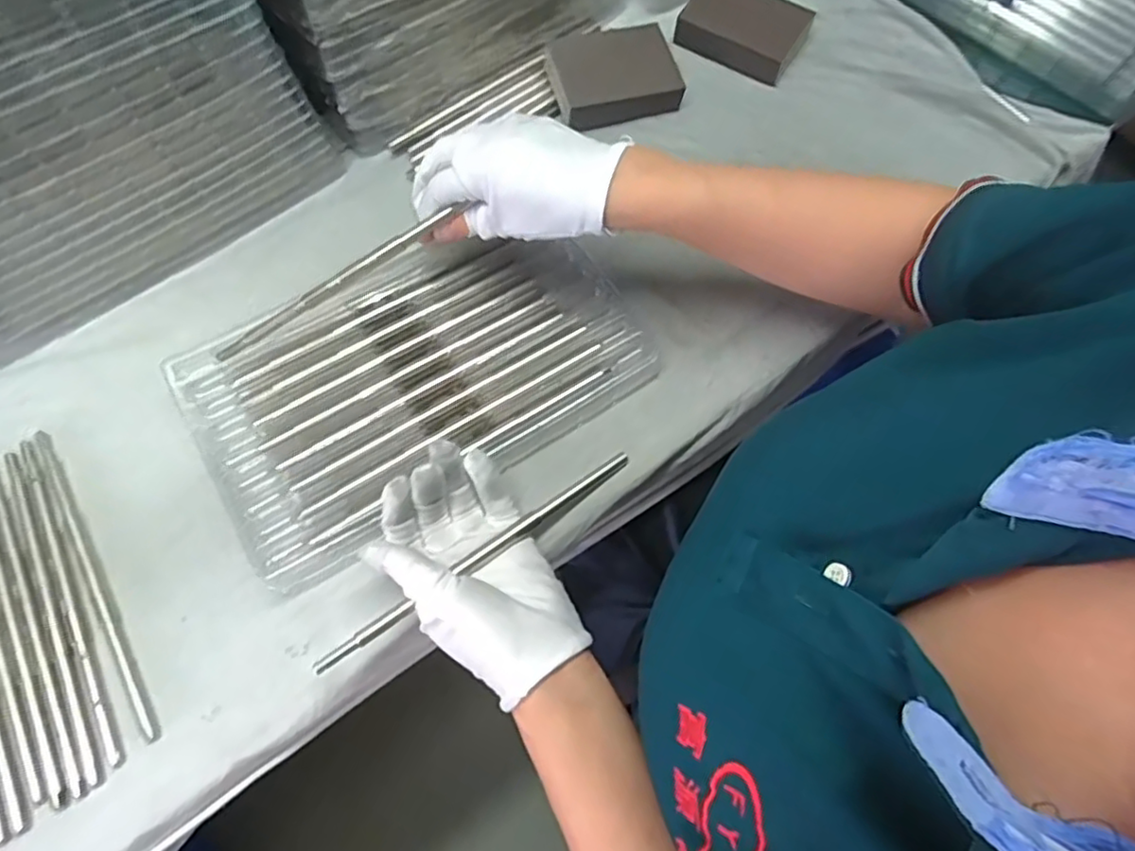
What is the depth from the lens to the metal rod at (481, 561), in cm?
36.6
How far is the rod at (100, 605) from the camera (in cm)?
38.1
